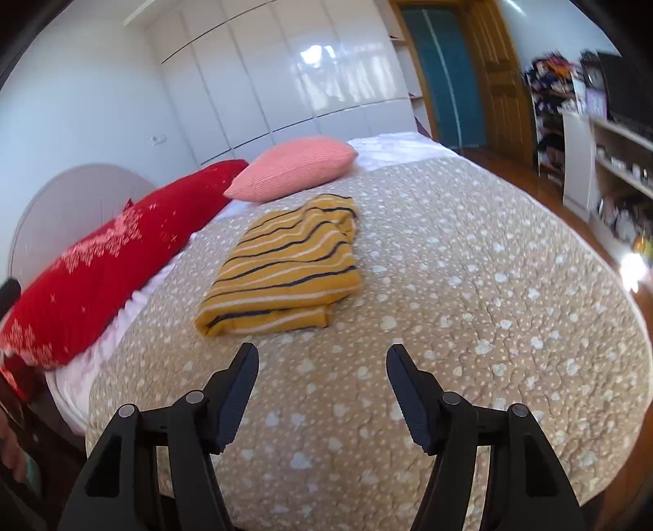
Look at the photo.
<question>Is the spot at pixel [260, 311] out past 20 centimetres from the camera? True or false?</question>
<answer>True.</answer>
<question>hey which is further back, the spot at pixel [536, 255] or the spot at pixel [457, 143]</question>
<answer>The spot at pixel [457, 143].</answer>
<question>In this picture, how far from the camera is the spot at pixel [333, 316]? In centimetres, please. A rough figure will do. Spell it out.</question>
<answer>Twenty-eight centimetres.</answer>
<question>How far away from the viewer does the spot at pixel [474, 336] sit? In centimetres, please. A rough figure will do. Spell it out.</question>
<answer>Nineteen centimetres.</answer>
<question>What's the depth of the spot at pixel [370, 273] in this frame? In centimetres, please. A rough figure will do. Spell it out.</question>
<answer>Thirty-two centimetres.</answer>
<question>Determine the distance from the spot at pixel [536, 255] to the spot at pixel [474, 336]. In centimetres, please. A rough figure will do. Spell it out.</question>
<answer>Sixteen centimetres.</answer>
<question>Tell me how far into the scene the spot at pixel [218, 104] sits, measured from the camera. In centimetres, please. A rough figure will do. Spell it out.</question>
<answer>One hundred seventy-eight centimetres.</answer>
